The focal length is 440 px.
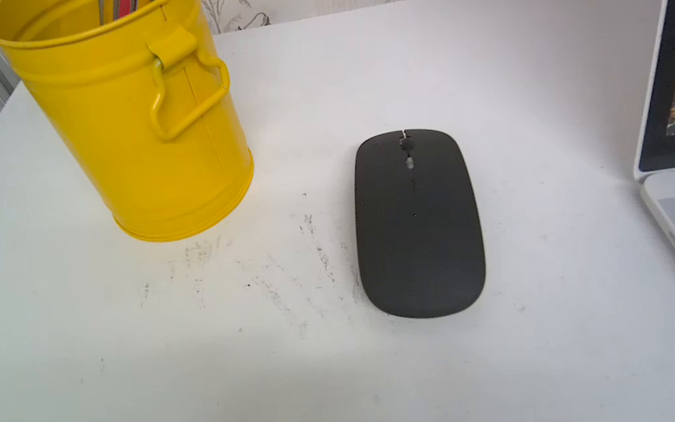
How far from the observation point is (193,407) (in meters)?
0.18

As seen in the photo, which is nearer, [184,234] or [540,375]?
[540,375]

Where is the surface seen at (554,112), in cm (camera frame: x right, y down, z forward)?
(12.7, -5.4, 27.0)

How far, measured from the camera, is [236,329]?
0.21 m

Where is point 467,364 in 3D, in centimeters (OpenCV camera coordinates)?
(5.2, 5.9, 18.3)

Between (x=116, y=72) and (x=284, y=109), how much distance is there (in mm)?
145

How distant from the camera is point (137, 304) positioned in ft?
0.73

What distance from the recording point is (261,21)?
1.394 ft

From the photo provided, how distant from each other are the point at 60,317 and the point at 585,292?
0.828 ft

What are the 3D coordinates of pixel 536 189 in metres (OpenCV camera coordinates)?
(0.102, -0.010, 0.236)

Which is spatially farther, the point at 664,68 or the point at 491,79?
the point at 491,79

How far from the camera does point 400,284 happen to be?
19.2 centimetres

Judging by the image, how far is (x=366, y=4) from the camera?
41.9 centimetres

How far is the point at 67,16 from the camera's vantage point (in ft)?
0.74

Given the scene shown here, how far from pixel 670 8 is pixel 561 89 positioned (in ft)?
0.31

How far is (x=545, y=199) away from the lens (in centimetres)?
23.1

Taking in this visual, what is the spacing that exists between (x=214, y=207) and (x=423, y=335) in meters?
0.13

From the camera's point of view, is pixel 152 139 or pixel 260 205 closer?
pixel 152 139

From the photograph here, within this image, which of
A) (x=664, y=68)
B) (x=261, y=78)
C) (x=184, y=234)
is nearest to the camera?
(x=664, y=68)

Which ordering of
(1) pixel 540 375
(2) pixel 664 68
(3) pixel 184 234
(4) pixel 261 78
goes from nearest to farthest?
(1) pixel 540 375 → (2) pixel 664 68 → (3) pixel 184 234 → (4) pixel 261 78

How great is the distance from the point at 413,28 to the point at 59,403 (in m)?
0.33

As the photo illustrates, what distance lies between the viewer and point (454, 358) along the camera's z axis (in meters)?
0.18

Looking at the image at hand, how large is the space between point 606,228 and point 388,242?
10.3 cm
